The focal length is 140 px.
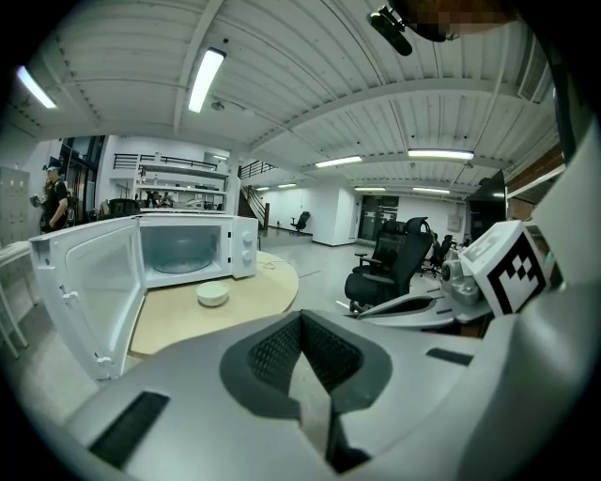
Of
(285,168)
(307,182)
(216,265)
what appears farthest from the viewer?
(307,182)

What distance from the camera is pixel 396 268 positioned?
3.922ft

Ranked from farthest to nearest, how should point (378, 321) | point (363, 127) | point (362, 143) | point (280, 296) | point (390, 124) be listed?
point (362, 143)
point (363, 127)
point (390, 124)
point (280, 296)
point (378, 321)

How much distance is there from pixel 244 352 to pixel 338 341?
0.05 m

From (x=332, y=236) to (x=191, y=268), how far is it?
515.7cm

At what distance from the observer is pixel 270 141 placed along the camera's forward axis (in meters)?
2.84

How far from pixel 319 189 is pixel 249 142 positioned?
3.18 m

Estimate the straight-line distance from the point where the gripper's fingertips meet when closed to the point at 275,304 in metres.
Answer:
0.37

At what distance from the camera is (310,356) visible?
87 mm

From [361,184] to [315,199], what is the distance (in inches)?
75.77

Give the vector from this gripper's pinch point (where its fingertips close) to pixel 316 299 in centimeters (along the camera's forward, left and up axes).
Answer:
(187.4, -25.5, -78.8)

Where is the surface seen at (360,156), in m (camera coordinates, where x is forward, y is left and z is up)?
(2.651, -1.316, 1.841)

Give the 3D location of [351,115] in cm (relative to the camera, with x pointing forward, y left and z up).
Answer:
(184.1, -88.9, 214.2)

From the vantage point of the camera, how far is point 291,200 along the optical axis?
239.37 inches

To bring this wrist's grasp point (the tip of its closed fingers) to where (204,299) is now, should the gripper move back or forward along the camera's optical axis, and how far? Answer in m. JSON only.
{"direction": "forward", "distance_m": 0.237}

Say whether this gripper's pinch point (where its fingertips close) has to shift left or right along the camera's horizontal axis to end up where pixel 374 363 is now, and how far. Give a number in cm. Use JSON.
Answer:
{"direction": "right", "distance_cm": 2.3}

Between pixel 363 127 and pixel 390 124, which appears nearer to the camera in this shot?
pixel 390 124

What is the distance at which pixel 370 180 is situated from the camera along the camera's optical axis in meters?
4.79

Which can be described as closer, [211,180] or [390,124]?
[390,124]

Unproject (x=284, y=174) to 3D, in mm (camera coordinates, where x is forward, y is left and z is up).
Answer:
(5509, 612, 2788)

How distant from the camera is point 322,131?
2526 millimetres

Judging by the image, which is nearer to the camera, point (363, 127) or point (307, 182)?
point (363, 127)

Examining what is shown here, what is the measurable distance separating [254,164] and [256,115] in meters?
3.91

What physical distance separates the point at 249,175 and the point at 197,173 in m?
3.52

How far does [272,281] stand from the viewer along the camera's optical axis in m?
0.60

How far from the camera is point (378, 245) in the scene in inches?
77.65

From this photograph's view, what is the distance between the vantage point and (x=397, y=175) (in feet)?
12.73
